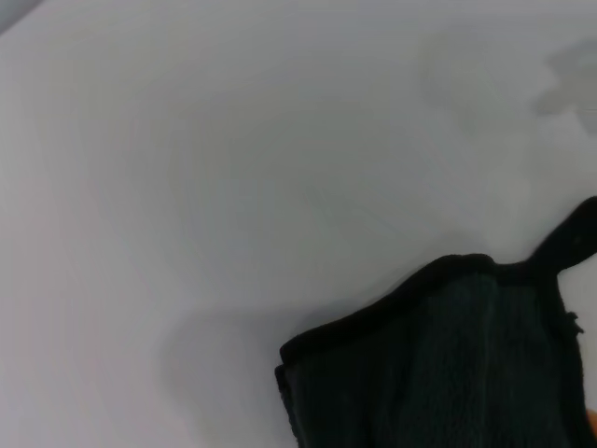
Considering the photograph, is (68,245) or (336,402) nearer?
(336,402)

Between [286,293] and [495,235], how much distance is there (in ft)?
0.304

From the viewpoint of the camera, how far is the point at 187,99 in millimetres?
289

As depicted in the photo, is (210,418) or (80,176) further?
(80,176)

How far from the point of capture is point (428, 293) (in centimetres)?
23.3

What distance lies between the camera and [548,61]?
278mm

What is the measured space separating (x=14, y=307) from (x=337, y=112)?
17.2 cm

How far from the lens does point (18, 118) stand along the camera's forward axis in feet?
0.963

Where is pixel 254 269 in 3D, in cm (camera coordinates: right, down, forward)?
(-1.7, 1.9, 24.9)

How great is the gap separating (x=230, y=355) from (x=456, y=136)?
14.3 centimetres

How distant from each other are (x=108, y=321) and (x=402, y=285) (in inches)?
4.97

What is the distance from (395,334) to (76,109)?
19.4cm

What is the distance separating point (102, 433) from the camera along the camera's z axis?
22.7 cm

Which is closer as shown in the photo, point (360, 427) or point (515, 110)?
point (360, 427)

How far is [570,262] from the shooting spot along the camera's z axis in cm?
23.7

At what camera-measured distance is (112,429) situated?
228 millimetres

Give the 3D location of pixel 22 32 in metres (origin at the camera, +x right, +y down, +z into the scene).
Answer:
(-0.149, -0.108, 0.318)

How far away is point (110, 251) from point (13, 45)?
14.2 cm

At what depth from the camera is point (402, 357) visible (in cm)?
22.5

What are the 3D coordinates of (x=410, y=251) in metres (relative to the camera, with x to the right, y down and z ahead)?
(0.051, 0.011, 0.245)

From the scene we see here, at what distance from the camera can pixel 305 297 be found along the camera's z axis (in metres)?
0.241
